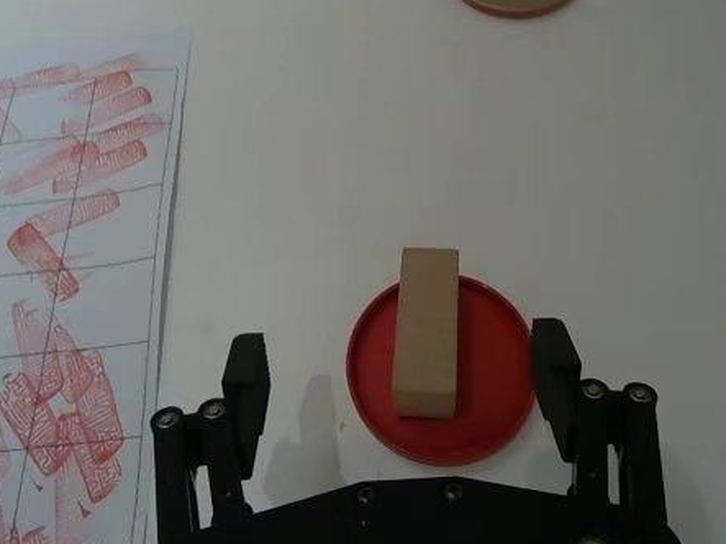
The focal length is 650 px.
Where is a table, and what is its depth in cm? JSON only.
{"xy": [712, 199], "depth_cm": 24.9}
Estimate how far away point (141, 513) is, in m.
0.20
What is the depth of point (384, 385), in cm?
21.6
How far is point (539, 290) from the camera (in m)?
0.23
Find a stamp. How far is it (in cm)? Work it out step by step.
Location: (428, 333)
Edges: (423, 416), (428, 248)
Apparent span = √((428 − 423)² + (416 − 248)²) = 168 px
Physical span ≈ 5.2 cm
Depth = focal length × physical span / apparent span = 650 × 5.2 / 168 = 20.1 cm
